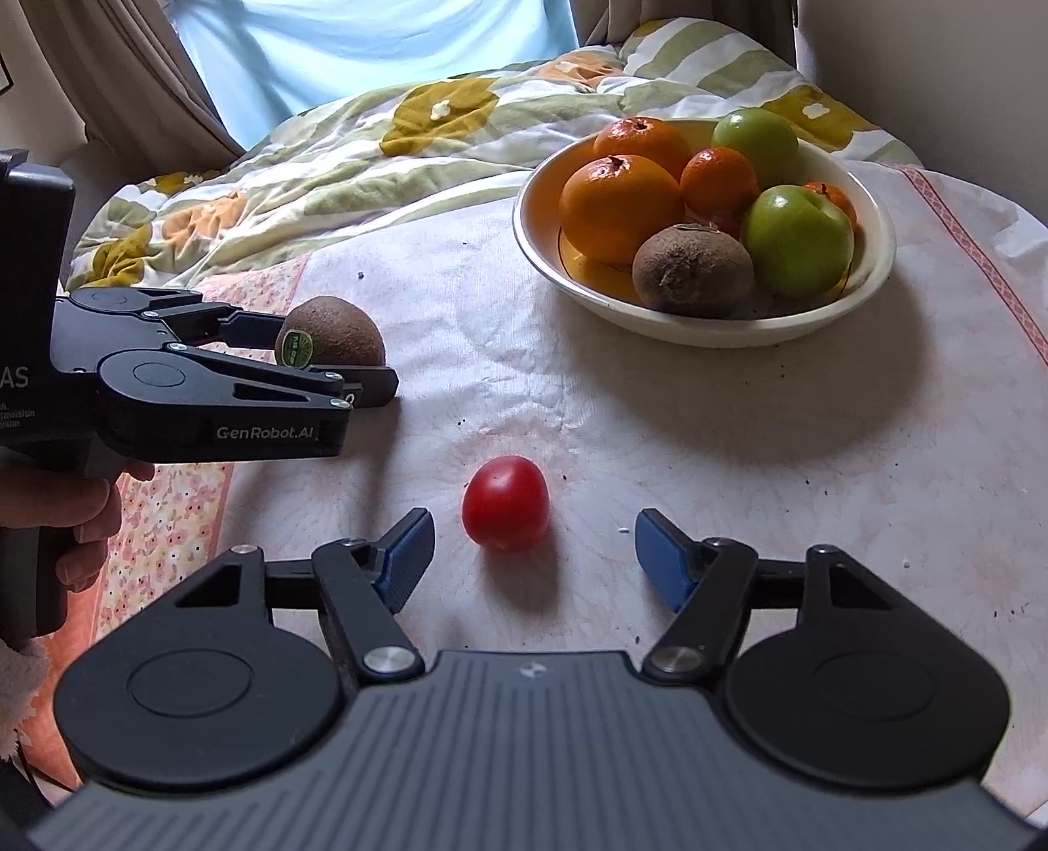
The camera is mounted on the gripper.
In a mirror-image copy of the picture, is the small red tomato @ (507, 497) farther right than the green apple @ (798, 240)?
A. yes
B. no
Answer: A.
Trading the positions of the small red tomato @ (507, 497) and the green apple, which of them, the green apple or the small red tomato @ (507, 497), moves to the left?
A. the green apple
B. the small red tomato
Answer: A.
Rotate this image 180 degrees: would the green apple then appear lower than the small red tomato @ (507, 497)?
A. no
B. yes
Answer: B.
